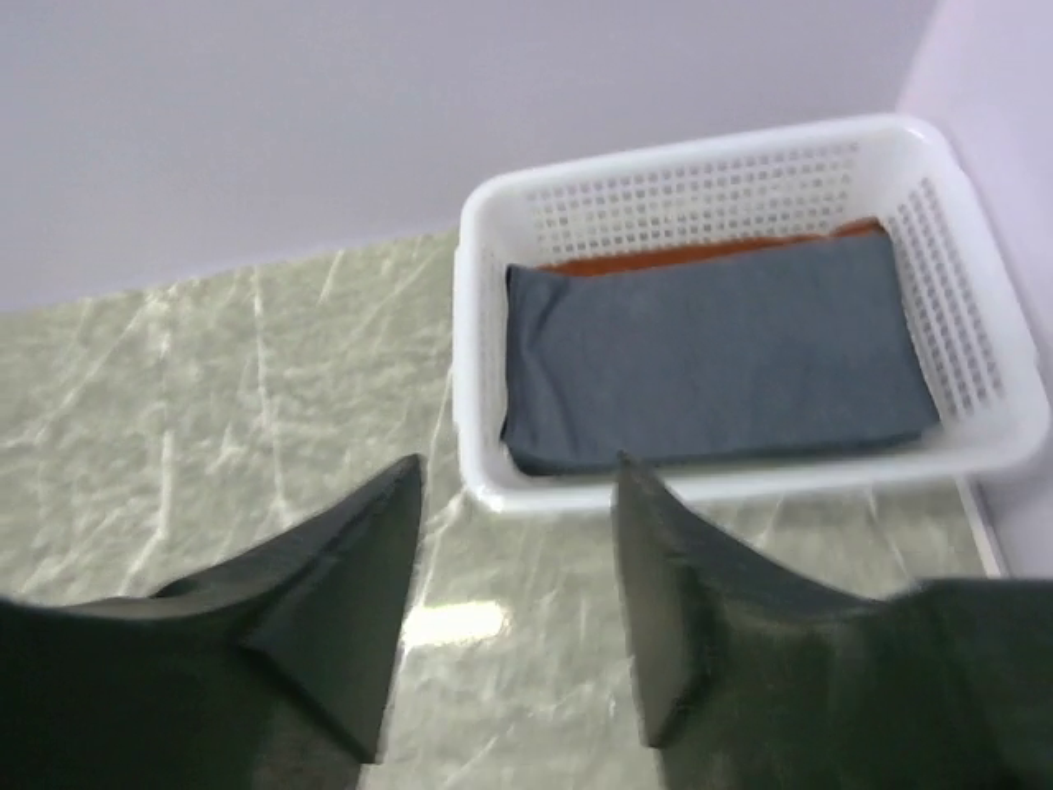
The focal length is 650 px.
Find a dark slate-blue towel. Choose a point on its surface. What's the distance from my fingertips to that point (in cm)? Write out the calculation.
Where the fingertips would meet: pixel (516, 472), depth ≈ 14.9 cm
Dark slate-blue towel: pixel (765, 353), depth ≈ 46.7 cm
Forward = object depth - fingertip depth = 46.7 - 14.9 = 31.8 cm
Right of the fingertips ≈ 16.9 cm
Down from the fingertips ≈ -4.7 cm
Straight-line distance = √(forward² + right² + down²) = √(31.8² + 16.9² + (-4.7)²) = 36.3 cm
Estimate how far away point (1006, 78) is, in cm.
39.5
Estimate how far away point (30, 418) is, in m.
0.63
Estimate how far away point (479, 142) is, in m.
0.54
